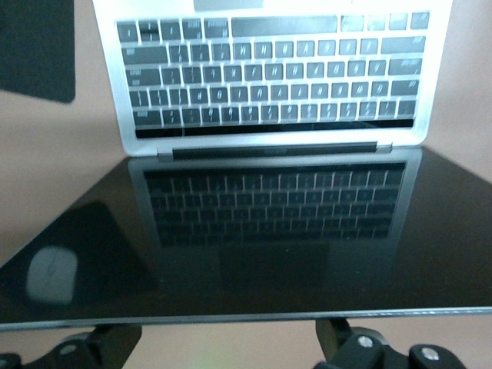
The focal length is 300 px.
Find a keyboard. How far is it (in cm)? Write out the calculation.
Position in the image: (207, 76)
Endpoints: (126, 78), (420, 70)
Size in the image = √((420 − 126)² + (78 − 70)²) = 294 px
Actual size ≈ 26.9 cm
Depth = focal length × actual size ÷ size in the image = 300 × 26.9 ÷ 294 = 27.4 cm
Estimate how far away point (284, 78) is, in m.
0.271
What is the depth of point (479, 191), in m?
0.209
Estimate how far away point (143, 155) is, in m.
0.300
